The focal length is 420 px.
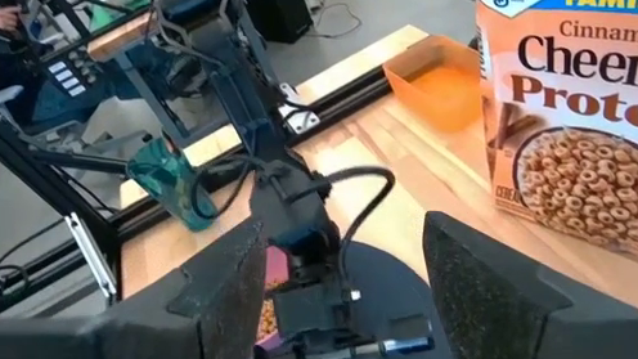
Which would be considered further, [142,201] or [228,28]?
[142,201]

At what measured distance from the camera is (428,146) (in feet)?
2.21

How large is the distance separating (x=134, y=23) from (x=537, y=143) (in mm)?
1789

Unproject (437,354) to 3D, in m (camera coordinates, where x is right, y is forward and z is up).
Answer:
(0.125, 0.450, -0.184)

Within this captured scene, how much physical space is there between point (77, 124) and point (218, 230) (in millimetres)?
2002

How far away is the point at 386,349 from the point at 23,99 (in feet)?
7.69

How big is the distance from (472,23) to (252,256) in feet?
8.65

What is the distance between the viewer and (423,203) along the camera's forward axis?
602mm

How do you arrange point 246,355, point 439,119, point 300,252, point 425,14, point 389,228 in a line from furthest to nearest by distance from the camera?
1. point 425,14
2. point 439,119
3. point 389,228
4. point 300,252
5. point 246,355

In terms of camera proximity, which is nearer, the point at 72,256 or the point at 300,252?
the point at 300,252

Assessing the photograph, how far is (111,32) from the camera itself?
5.871 feet

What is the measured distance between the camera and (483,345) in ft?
0.27

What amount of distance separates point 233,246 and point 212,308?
0.02 metres

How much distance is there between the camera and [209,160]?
838mm

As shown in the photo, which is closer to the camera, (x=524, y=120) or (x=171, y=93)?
(x=524, y=120)

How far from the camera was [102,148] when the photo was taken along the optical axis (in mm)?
2583

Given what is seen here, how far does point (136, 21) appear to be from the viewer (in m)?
1.77

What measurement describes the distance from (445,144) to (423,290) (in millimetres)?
255

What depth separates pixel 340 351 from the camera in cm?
35.3

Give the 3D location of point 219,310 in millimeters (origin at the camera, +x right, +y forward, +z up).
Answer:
(-16, 66, -21)

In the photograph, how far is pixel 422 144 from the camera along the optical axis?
683 mm

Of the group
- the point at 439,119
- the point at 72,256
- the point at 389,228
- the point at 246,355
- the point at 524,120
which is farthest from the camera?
the point at 72,256

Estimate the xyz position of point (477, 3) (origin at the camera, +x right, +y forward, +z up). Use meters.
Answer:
(0.144, 0.376, 0.160)
